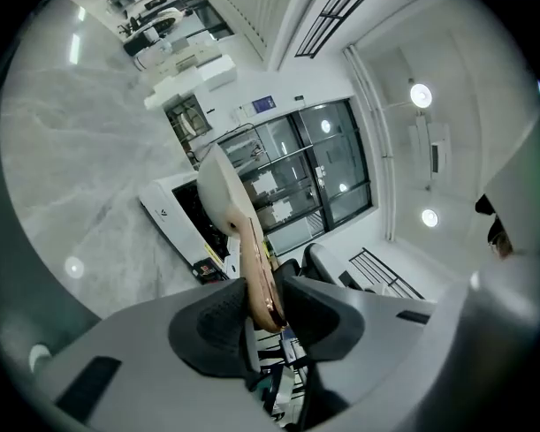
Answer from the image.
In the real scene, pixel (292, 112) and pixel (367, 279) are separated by 15.9 ft, point to point.
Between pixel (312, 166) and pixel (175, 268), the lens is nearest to pixel (175, 268).
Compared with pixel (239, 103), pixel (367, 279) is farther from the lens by 3.8 ft.
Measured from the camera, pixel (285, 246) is 12.3 ft away.
